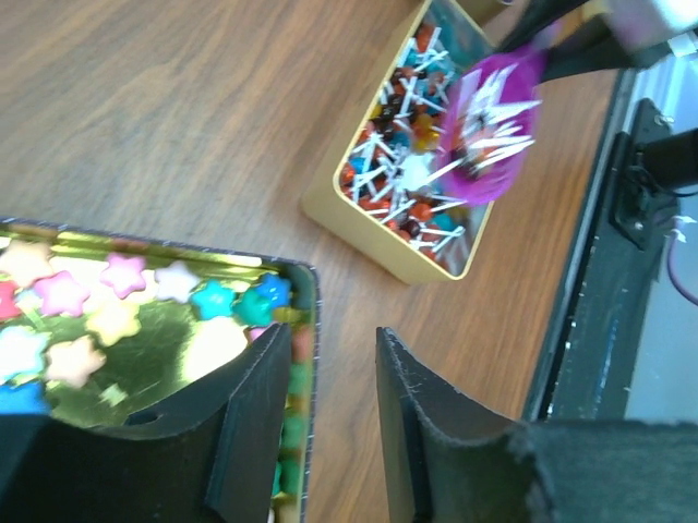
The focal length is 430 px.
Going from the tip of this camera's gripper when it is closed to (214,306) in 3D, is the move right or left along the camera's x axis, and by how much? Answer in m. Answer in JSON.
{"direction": "left", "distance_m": 0.071}

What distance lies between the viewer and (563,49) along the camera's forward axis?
285 millimetres

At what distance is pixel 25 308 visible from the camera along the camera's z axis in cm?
19.4

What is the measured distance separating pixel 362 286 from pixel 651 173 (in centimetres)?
41.2

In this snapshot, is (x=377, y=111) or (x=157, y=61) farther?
(x=377, y=111)

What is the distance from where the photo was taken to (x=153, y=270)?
0.730 feet

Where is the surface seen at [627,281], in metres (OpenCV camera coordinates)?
(0.308, 0.019, 0.478)

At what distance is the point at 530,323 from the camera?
396mm

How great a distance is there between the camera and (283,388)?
0.433ft

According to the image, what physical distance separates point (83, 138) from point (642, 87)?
64.0 centimetres

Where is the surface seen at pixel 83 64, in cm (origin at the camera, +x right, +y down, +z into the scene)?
(-14.9, -11.0, 23.0)

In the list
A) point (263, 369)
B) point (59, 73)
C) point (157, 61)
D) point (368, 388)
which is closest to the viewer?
point (263, 369)

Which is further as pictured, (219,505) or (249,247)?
(249,247)

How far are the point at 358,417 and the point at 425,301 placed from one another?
102 millimetres

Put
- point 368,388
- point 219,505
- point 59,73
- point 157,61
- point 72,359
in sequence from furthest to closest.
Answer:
point 368,388
point 157,61
point 59,73
point 72,359
point 219,505

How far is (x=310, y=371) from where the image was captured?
23.0 cm

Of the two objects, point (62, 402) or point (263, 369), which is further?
point (62, 402)

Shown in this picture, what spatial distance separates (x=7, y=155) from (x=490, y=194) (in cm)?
25.8

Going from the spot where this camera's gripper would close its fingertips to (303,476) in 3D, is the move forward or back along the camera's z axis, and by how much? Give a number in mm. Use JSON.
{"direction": "forward", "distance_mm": 76}

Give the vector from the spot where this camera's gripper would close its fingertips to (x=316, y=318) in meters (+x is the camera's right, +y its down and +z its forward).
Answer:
(-0.013, 0.005, 0.081)

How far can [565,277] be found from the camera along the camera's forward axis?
1.414 ft

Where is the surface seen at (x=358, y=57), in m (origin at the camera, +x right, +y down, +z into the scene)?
(0.002, -0.160, 0.325)

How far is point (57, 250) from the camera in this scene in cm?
20.2

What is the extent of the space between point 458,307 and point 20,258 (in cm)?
28.9

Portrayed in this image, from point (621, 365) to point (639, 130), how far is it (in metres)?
0.292

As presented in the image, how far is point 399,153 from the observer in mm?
318

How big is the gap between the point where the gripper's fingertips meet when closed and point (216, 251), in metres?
0.099
